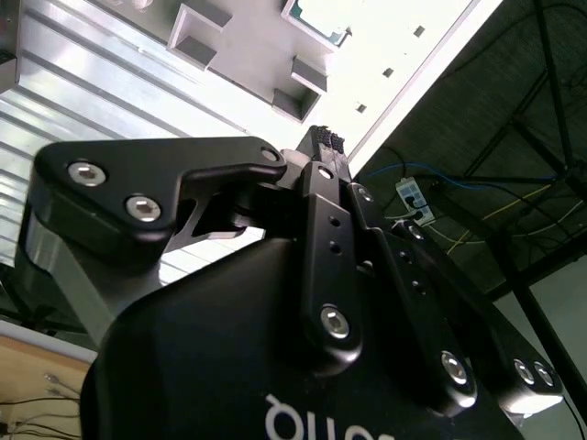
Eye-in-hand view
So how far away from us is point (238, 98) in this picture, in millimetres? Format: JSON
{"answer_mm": 349}

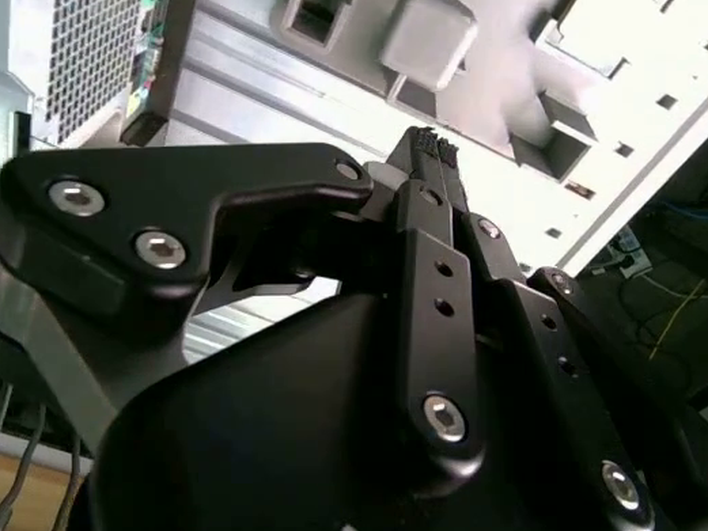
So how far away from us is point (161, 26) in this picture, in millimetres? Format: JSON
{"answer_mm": 320}

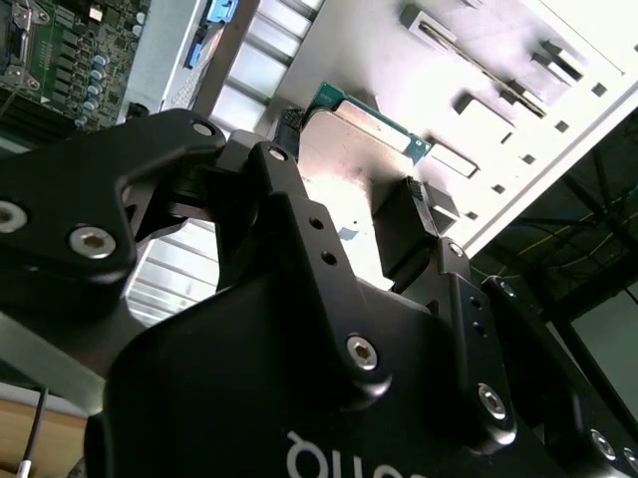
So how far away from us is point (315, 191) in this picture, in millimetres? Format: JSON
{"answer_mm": 154}

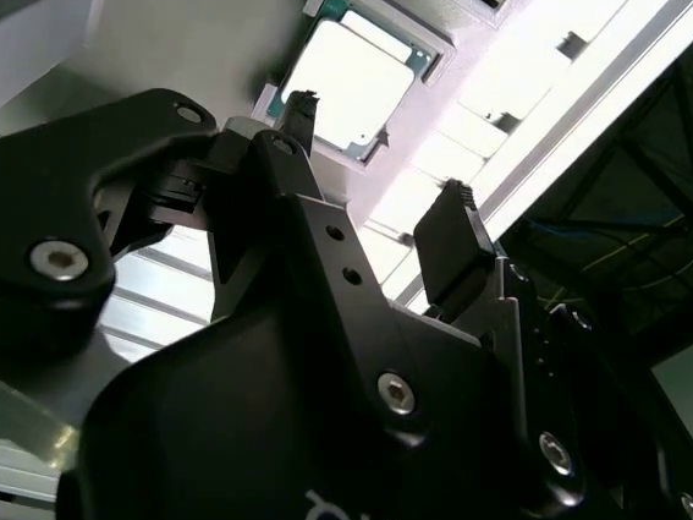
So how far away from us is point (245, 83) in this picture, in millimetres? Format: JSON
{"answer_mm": 201}

